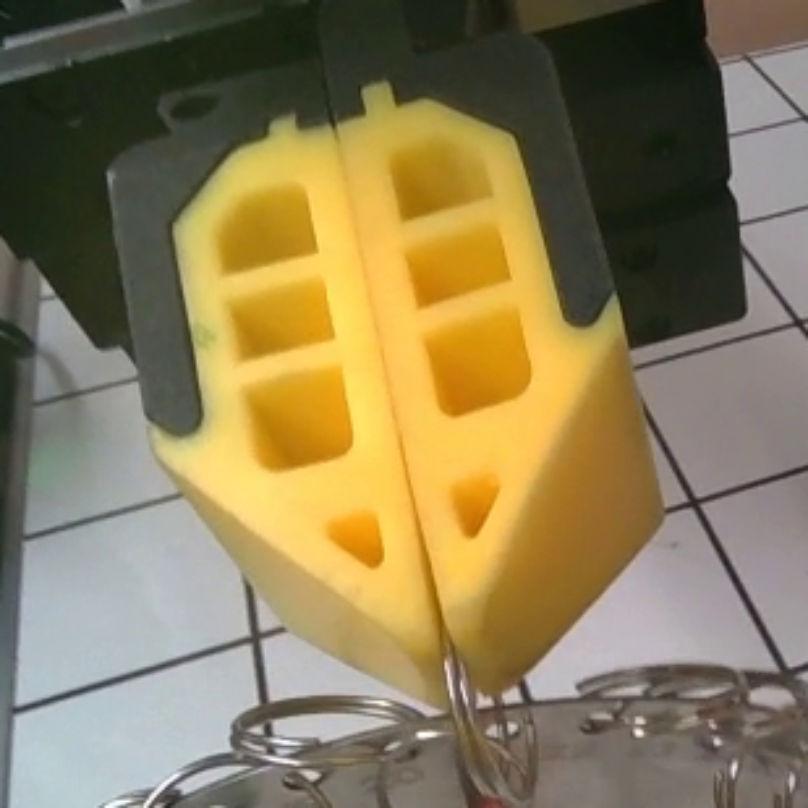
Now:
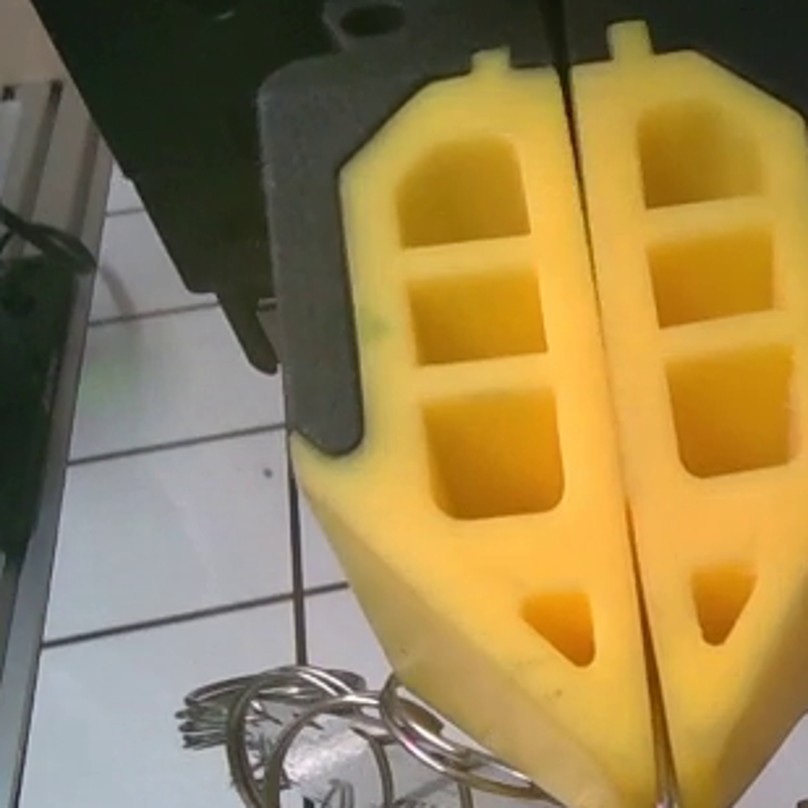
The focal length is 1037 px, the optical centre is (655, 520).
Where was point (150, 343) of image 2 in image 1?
[94, 417]
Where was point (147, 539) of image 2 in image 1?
[107, 601]
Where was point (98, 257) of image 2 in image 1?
[36, 340]
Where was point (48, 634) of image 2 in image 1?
[19, 699]
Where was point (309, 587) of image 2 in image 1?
[264, 629]
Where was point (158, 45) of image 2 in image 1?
moved
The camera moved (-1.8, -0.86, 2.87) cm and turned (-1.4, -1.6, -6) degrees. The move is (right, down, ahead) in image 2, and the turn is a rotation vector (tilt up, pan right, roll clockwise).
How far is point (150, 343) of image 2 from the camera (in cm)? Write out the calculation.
Same point in image 1: (94, 417)
Lens distortion: small
Without the rotation = (94, 417) rotated by (1.4, 1.6, 6) degrees = (144, 337)
Shift in x = 144 − 150 = -6 px, too small to triangulate
Depth ≈ 51.0 cm
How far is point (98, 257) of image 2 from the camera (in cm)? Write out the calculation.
Same point in image 1: (36, 340)
Lens distortion: small
Without the rotation = (36, 340) rotated by (1.4, 1.6, 6) degrees = (95, 255)
Shift in x = 95 − 98 = -3 px, too small to triangulate
Depth ≈ 55.5 cm
